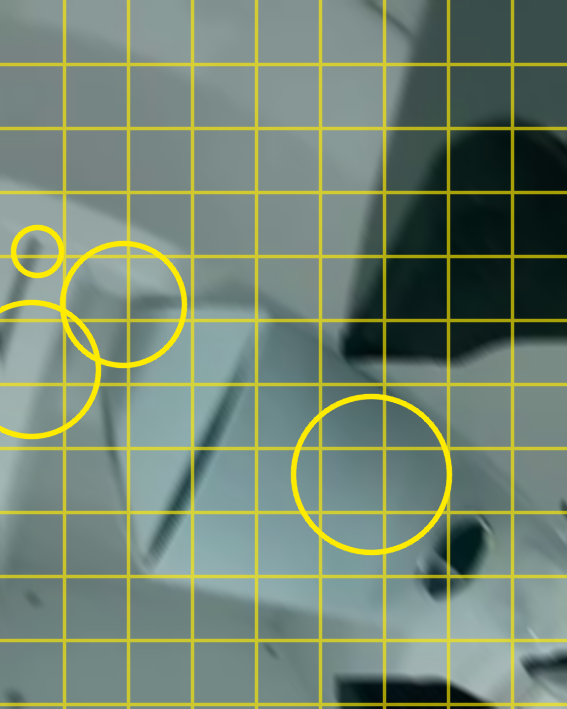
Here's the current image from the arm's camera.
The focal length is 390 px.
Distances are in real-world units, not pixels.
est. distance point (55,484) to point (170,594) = 20.3 cm.
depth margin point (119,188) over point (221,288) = 20.1 cm.
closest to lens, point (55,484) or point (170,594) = Point (55,484).
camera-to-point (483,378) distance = 57.8 cm.
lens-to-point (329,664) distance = 36.7 cm.
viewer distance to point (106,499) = 34.7 cm.
